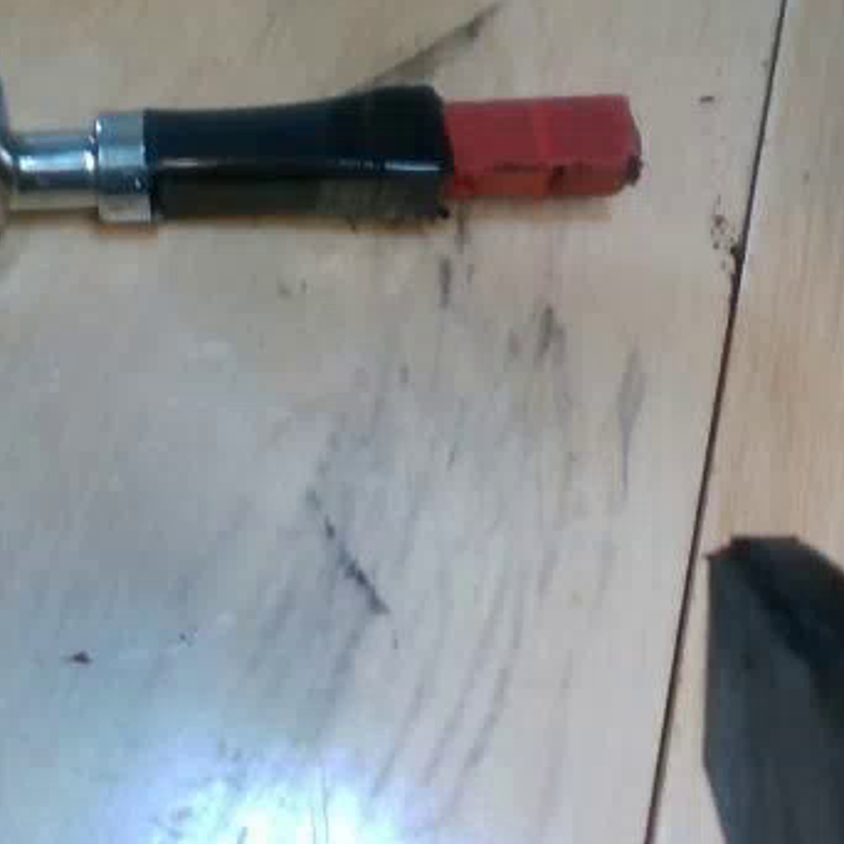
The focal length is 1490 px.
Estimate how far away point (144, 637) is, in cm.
31.5
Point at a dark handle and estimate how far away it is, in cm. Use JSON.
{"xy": [364, 156], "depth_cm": 34.7}
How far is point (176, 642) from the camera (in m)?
0.315
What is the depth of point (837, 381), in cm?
36.2
